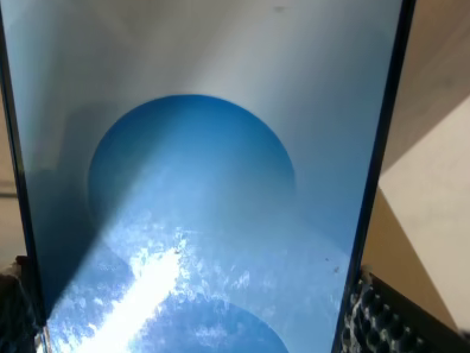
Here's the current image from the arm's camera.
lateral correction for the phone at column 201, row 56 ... 0.2 centimetres to the right.
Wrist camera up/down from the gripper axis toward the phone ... Up.
